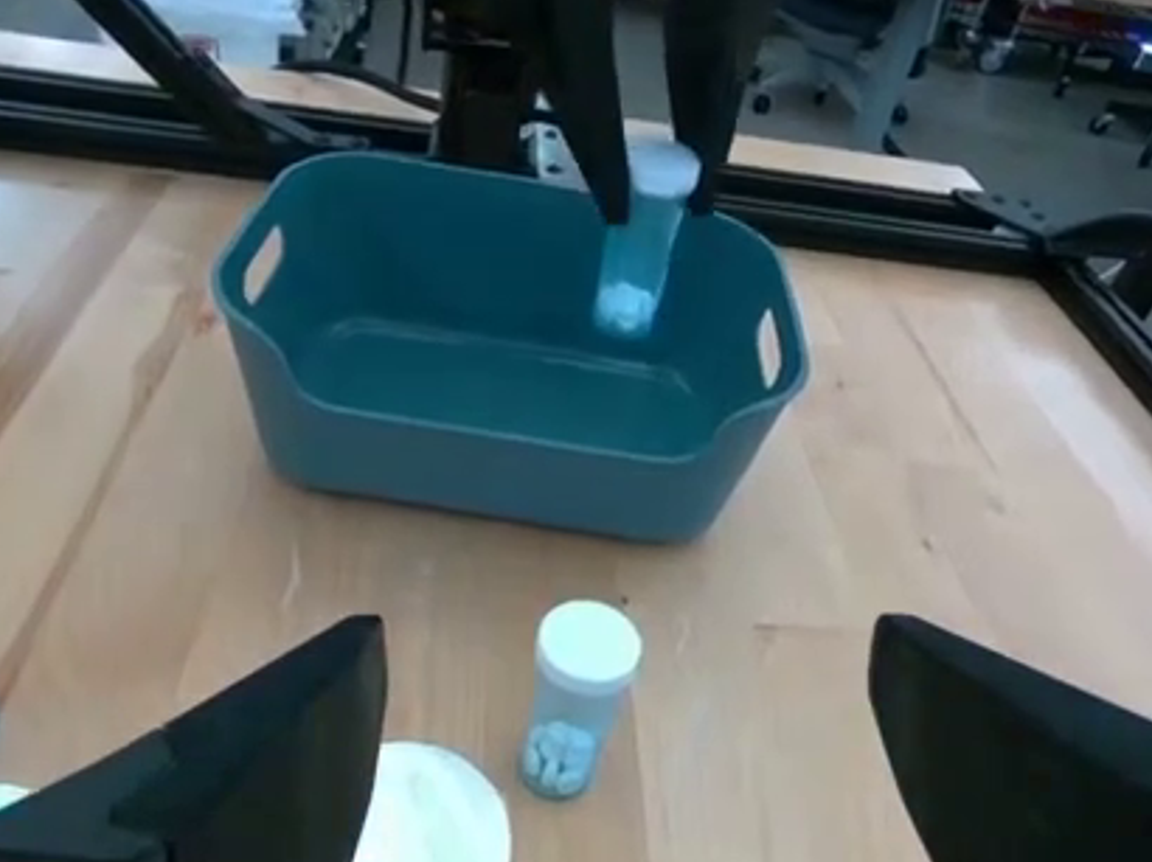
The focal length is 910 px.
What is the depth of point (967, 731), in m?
0.085
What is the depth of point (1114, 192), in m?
3.228
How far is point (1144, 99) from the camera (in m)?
3.849
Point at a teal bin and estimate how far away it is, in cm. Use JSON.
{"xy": [450, 394], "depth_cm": 39.8}
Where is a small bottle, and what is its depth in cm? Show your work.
Pixel: (585, 630)
Opposite edges: (537, 695), (618, 706)
Apparent size = √((618 - 537)² + (706 - 695)²) = 82 px
True size ≈ 2.1 cm
Distance from the camera = focal length · true size / apparent size = 910 · 2.1 / 82 = 23.3 cm
